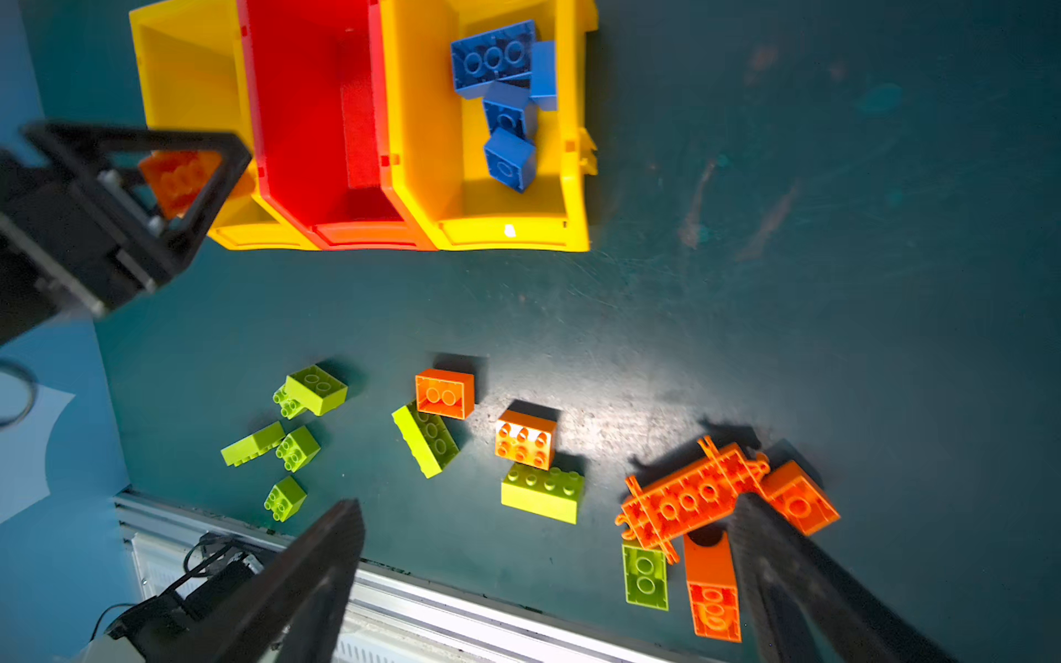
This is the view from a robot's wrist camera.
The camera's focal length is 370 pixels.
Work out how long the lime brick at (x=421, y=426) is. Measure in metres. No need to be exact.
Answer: 0.06 meters
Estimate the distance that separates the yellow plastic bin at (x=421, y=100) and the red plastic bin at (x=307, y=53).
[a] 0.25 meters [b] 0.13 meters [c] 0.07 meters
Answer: b
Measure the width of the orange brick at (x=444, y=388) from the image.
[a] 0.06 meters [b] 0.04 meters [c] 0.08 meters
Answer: a
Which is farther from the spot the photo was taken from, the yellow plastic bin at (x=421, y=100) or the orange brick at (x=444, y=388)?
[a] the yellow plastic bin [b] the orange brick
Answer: b
